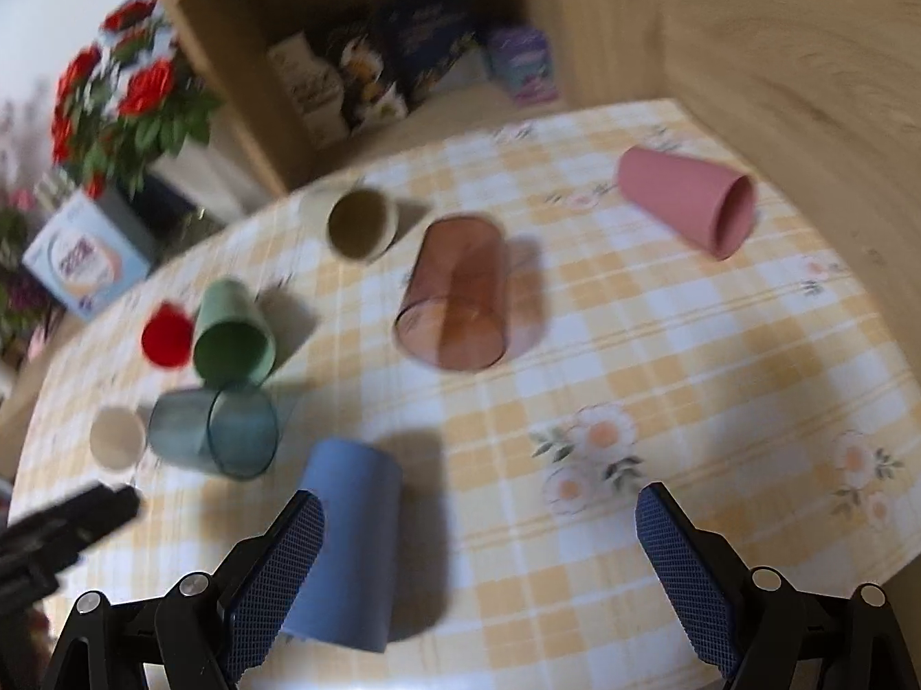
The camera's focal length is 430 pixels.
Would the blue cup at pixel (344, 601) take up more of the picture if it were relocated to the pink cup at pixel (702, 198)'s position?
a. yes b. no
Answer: b.
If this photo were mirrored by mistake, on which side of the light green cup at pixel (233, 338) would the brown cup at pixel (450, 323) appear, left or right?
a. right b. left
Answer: b.
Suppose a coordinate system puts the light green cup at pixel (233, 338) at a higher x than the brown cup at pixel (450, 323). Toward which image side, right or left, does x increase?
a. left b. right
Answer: a.
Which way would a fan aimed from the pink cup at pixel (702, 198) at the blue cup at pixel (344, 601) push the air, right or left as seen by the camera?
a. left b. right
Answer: a.
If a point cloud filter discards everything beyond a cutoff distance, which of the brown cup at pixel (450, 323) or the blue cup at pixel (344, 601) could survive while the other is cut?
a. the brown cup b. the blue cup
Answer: b.
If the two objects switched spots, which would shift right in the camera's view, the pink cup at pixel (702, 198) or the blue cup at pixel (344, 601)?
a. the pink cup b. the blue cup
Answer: b.
